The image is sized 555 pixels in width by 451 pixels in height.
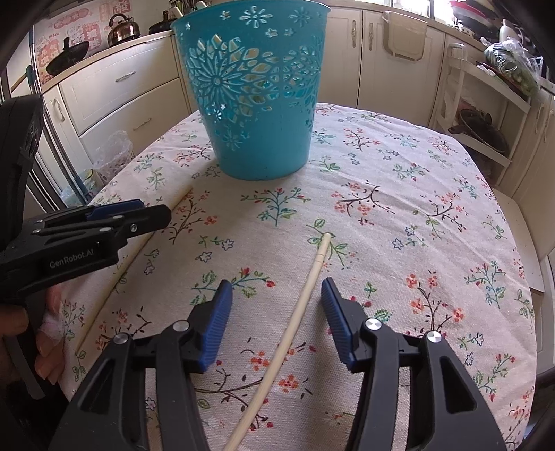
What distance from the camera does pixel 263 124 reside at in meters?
0.15

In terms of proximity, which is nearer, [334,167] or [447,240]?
[447,240]

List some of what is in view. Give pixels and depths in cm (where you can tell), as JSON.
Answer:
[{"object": "tan chopstick", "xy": [133, 251], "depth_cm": 15.1}, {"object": "white rack", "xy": [479, 115]}, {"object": "teal cut-out basket", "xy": [257, 97], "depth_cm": 12.9}, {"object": "paler chopstick", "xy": [305, 295], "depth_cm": 12.4}]

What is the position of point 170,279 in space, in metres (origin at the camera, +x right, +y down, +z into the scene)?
(-0.076, 0.034, 0.135)

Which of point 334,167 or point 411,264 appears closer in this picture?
point 411,264

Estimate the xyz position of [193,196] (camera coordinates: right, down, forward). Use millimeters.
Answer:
(-80, -34, 190)

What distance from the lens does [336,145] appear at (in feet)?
0.77

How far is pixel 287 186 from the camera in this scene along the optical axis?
0.624 feet

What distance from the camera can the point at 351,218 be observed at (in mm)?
162

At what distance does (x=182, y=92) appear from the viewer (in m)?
1.12

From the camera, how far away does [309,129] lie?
181mm

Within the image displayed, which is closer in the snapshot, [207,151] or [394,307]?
[394,307]

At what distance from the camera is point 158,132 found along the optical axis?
1.09m

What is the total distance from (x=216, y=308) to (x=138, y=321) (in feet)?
0.24

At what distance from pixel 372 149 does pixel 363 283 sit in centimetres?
17.8

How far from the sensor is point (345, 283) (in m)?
0.13

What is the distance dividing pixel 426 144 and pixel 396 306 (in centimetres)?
26.2

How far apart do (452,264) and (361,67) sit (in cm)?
98.1
